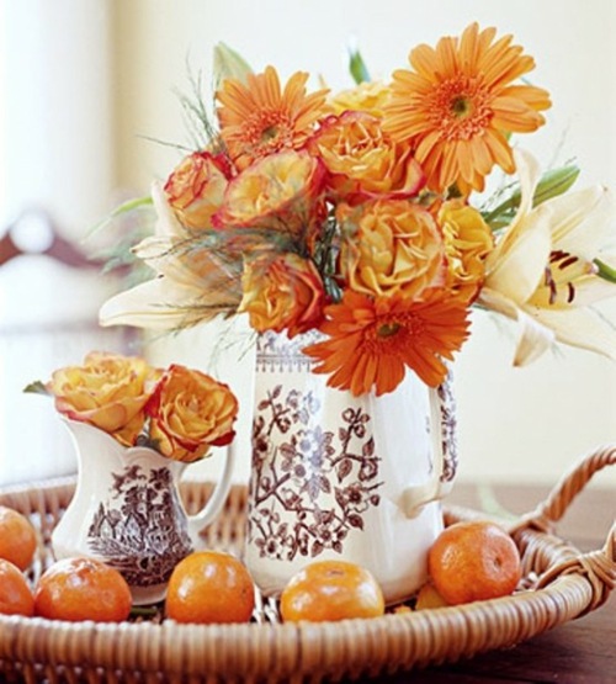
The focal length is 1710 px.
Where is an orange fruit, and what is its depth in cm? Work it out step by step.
Location: (332, 593)
Endpoints: (280, 598), (380, 589)
Span in pixels = sqrt((380 - 280)^2 + (598 - 589)^2) = 100 px
Actual span ≈ 6.2 cm
Distance from the camera = focal length * actual span / span in pixels = 1710 * 6.2 / 100 = 106.0 cm
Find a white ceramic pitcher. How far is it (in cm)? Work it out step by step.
Location: (344, 473)
Endpoints: (270, 335), (408, 597)
Span in pixels = sqrt((408 - 270)^2 + (597 - 335)^2) = 296 px
Actual span ≈ 20.2 cm
Distance from the camera = focal length * actual span / span in pixels = 1710 * 20.2 / 296 = 116.7 cm
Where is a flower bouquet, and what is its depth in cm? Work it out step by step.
Location: (144, 403)
Endpoints: (28, 386), (233, 423)
Span in pixels = sqrt((233 - 28)^2 + (423 - 386)^2) = 208 px
Actual span ≈ 14.7 cm
Distance from the camera = focal length * actual span / span in pixels = 1710 * 14.7 / 208 = 120.9 cm
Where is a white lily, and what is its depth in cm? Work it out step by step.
Location: (173, 281)
Endpoints: (138, 327), (202, 249)
Span in pixels = sqrt((202 - 138)^2 + (327 - 249)^2) = 101 px
Actual span ≈ 7.1 cm
Distance from the camera = focal length * actual span / span in pixels = 1710 * 7.1 / 101 = 120.2 cm
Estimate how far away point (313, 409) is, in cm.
117.4
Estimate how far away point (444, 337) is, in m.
1.107
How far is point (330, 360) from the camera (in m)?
1.116
